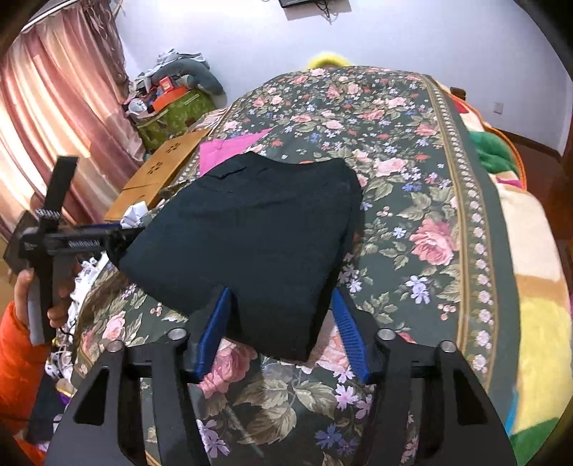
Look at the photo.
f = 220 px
<question>Order the surface at 220,219 and the surface at 138,98 by distance to the camera: which is closest?</question>
<answer>surface at 220,219</answer>
<question>Check whether the distance from the camera to the surface at 204,98 is below 2 metres. Answer yes or no.</question>
<answer>yes</answer>
<question>How far from the camera would you say the surface at 275,269 is? In metres, please. No need to be exact. Leave out the unit.</question>
<answer>0.14</answer>
<question>Quick one: depth of the surface at 181,226? In metres, please. No need to be exact. Leave out the unit.</question>
<answer>0.18</answer>
<question>Camera-to-surface at 232,221 range? In metres, please. No need to be exact. Leave out the unit.</question>
<answer>0.18</answer>
